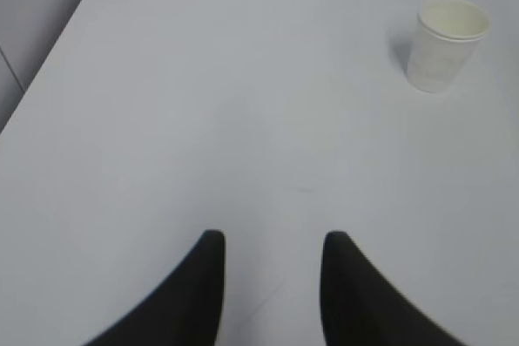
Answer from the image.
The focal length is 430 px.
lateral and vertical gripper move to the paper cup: Right 8 inches, up 1 inch
